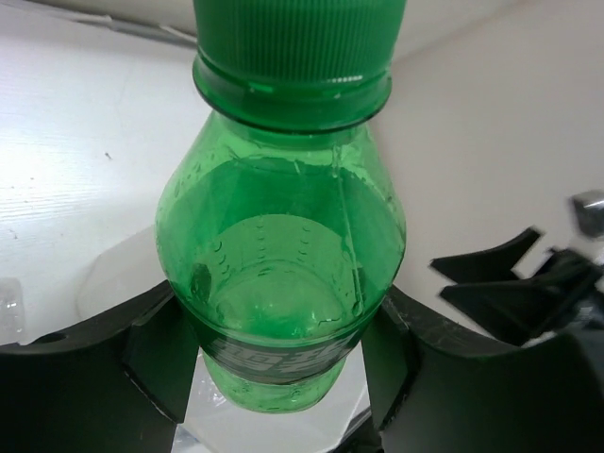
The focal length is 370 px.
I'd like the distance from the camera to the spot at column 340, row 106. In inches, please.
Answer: approx. 2.4 inches
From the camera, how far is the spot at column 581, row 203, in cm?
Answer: approx. 35.1 centimeters
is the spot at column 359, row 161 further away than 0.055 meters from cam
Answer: yep
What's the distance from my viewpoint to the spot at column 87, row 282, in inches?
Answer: approx. 17.1 inches
